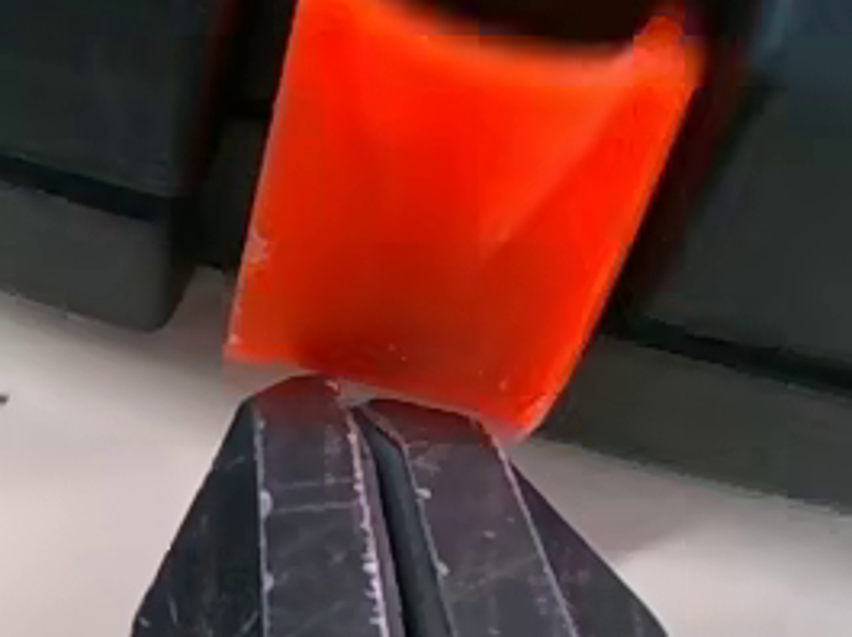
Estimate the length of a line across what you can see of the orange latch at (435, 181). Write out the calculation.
Actual size ≈ 2.7 cm
Endpoints: (272, 140), (634, 231)
Size in pixels = √((634 − 272)² + (231 − 140)²) = 373 px
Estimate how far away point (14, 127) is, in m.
0.104
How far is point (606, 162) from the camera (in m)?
0.086
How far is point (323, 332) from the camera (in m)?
0.097
